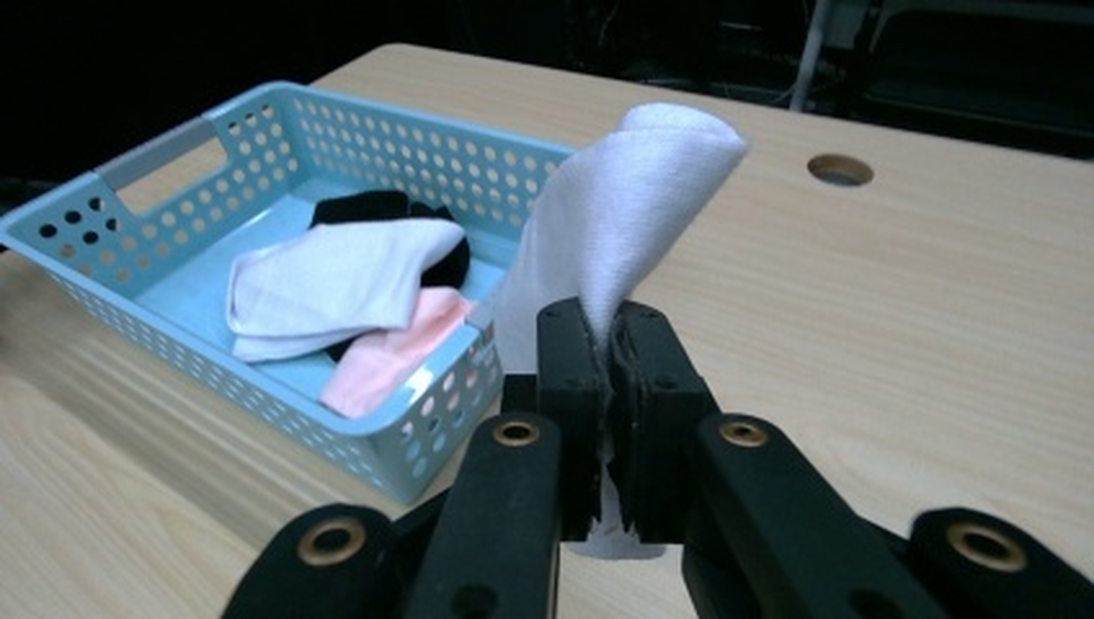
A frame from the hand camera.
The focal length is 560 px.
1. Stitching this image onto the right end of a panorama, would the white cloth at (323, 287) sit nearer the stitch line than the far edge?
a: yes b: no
a
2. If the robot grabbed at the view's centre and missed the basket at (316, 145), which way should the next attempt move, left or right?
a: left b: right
a
